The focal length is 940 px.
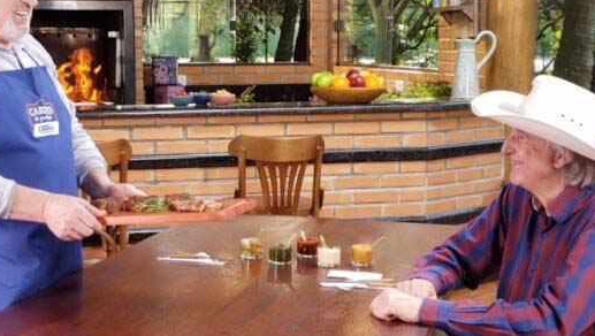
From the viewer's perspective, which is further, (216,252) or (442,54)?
(442,54)

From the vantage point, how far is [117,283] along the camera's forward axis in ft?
7.70

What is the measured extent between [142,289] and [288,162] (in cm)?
201

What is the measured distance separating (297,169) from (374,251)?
2.14 metres

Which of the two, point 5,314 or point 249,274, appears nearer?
point 5,314

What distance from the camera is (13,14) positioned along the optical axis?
87.8 inches

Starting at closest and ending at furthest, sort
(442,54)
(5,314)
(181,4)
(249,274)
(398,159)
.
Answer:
(5,314) < (249,274) < (398,159) < (442,54) < (181,4)

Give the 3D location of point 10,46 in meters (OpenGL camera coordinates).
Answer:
(-0.73, 0.31, -2.39)

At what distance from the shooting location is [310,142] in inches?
166

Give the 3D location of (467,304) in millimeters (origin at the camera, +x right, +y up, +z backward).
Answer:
(383, -307, -2140)

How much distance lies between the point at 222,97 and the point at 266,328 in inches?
117

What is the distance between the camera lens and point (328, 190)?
4.86 meters

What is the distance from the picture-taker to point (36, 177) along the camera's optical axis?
2.31m

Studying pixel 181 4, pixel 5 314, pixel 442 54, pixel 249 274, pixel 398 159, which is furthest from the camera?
pixel 181 4

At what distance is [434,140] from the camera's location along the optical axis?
4.94 metres

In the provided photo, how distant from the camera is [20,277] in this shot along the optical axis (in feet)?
7.37

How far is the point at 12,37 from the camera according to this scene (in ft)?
7.46

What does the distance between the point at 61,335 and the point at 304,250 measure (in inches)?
36.0

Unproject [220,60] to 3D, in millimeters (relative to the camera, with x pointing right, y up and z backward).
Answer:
(-711, 992, -8660)

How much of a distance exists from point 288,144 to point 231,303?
79.7 inches

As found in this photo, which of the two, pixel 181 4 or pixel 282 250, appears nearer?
pixel 282 250

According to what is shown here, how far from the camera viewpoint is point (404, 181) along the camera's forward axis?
194 inches

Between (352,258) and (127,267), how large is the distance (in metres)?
0.62
